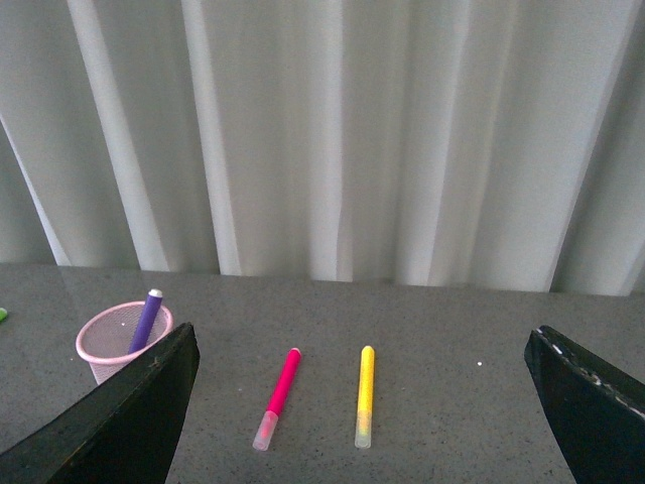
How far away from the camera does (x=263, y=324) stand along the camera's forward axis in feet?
1.834

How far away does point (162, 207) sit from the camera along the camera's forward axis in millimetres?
633

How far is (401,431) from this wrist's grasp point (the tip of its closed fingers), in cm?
35.3

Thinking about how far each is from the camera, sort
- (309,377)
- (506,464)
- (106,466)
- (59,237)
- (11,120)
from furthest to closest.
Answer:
(59,237) > (11,120) > (309,377) > (506,464) > (106,466)

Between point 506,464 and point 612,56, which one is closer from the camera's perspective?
point 506,464

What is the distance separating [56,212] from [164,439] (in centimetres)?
70.7

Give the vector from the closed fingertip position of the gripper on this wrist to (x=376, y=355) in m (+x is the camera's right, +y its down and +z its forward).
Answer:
(0.059, 0.112, 0.399)

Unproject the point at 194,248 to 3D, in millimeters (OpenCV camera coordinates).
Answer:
(-229, 3, 712)

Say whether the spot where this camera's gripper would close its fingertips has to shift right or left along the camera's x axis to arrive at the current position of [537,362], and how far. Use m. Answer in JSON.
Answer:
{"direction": "right", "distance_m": 0.043}

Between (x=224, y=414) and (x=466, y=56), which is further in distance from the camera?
(x=466, y=56)

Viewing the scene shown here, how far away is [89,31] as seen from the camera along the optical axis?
0.483 meters

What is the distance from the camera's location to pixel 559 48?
475mm

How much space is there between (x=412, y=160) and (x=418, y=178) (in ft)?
0.090

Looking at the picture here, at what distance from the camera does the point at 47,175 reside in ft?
2.054

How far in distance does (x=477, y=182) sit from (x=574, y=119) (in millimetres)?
145

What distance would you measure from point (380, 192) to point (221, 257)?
10.98 inches

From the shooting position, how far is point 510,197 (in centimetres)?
58.5

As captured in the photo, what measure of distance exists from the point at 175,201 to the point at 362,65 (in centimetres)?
35.6

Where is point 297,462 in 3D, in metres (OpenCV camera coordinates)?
(-0.024, 0.204, 0.378)

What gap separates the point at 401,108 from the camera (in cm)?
56.3

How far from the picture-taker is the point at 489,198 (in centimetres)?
60.8

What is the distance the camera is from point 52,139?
606 millimetres

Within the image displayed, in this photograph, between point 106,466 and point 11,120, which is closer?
point 106,466

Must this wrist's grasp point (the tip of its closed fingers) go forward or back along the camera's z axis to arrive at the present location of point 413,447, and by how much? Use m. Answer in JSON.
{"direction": "forward", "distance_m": 0.288}

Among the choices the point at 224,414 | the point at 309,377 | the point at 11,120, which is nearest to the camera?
the point at 224,414

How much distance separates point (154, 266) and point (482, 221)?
1.790 feet

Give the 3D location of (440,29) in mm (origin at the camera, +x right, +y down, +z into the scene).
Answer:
(143, -263, 482)
